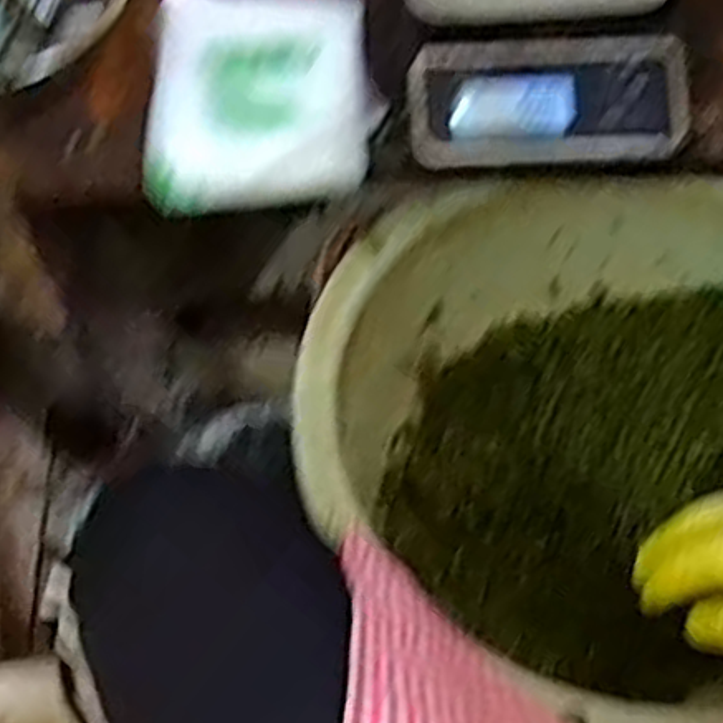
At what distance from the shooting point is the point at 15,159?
608 millimetres

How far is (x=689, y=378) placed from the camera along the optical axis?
715mm

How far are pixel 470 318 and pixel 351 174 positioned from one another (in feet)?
0.848

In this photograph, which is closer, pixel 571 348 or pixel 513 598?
pixel 513 598

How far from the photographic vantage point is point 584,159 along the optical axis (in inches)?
22.86

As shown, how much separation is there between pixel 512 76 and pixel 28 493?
22.92 inches

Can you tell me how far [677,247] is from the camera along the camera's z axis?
72.3 centimetres

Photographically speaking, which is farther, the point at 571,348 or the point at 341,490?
the point at 571,348

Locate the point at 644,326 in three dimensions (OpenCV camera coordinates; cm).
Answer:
(19.3, -2.3, 74.0)

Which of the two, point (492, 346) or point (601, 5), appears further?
point (492, 346)

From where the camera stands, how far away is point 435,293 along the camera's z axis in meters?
0.779

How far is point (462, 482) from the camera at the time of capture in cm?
68.1

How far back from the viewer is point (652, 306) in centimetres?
74.6

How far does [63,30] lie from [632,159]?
13.17 inches

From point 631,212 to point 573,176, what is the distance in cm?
13.3

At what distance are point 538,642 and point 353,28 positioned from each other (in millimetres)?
384

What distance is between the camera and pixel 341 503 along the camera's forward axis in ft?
1.891

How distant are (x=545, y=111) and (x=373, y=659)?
30.4cm

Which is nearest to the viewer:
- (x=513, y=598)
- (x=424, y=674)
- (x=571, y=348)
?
(x=424, y=674)

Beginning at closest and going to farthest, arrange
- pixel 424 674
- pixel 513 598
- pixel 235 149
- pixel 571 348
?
1. pixel 424 674
2. pixel 235 149
3. pixel 513 598
4. pixel 571 348

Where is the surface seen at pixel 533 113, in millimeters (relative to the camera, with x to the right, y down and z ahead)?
(91, -131, 572)

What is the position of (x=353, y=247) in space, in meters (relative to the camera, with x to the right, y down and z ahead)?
(-0.005, -0.070, 0.659)

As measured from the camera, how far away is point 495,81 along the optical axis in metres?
0.582
